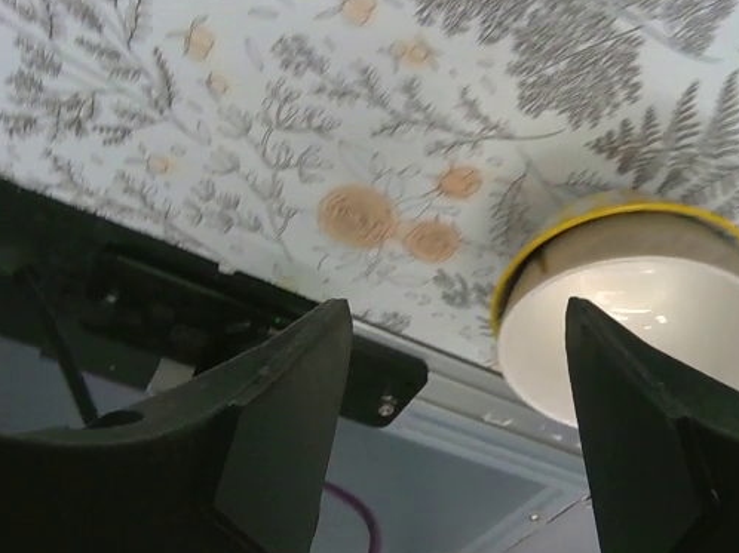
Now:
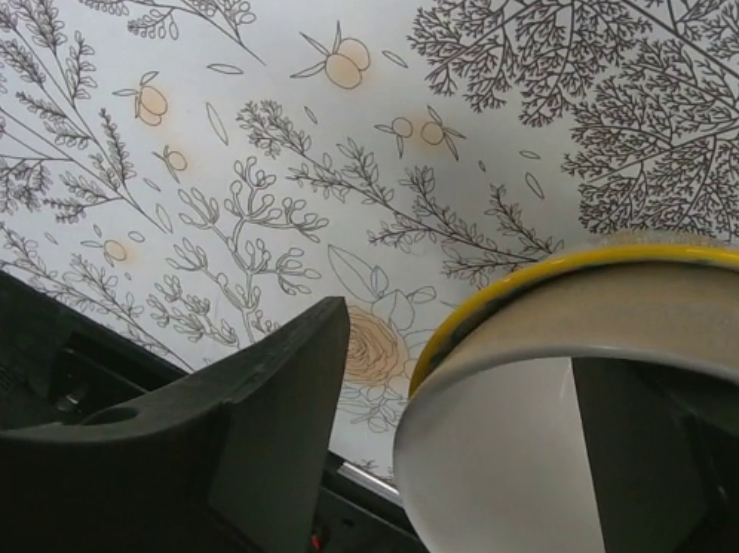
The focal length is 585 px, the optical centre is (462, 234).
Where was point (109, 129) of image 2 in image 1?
[160, 64]
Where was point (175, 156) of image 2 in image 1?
[217, 82]
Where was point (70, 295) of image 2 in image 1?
[110, 208]
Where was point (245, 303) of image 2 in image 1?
[270, 195]
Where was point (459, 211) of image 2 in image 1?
[436, 107]
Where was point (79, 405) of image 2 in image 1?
[116, 303]
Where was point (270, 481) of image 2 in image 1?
on the gripper
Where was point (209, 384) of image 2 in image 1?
on the gripper
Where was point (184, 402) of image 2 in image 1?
on the gripper
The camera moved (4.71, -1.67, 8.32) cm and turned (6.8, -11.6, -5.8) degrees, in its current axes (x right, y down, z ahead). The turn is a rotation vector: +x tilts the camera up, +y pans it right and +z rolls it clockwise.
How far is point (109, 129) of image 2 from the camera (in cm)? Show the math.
Same point in image 1: (160, 64)
Lens distortion: small
Without the rotation = (160, 64) rotated by (-6.8, 11.6, 5.8) degrees = (316, 126)
Disparity in x = 316 − 109 = 207 px
Pixels from centre = 316 − 462 = -146 px
Depth = (focal length × move right − pixels from centre × move ahead) / disparity = (585 × 4.71 − (-146) × 8.32) / 207 = (2755.35 − (-1214.72)) / 207 = 3970.07 / 207 = 19.2 cm
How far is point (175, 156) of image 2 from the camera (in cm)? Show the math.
Same point in image 1: (217, 82)
Lens distortion: small
Without the rotation = (217, 82) rotated by (-6.8, 11.6, 5.8) degrees = (363, 145)
Disparity in x = 363 − 175 = 188 px
Pixels from centre = 363 − 462 = -99 px
Depth = (focal length × move right − pixels from centre × move ahead) / disparity = (585 × 4.71 − (-99) × 8.32) / 188 = (2755.35 − (-823.68)) / 188 = 3579.03 / 188 = 19.0 cm
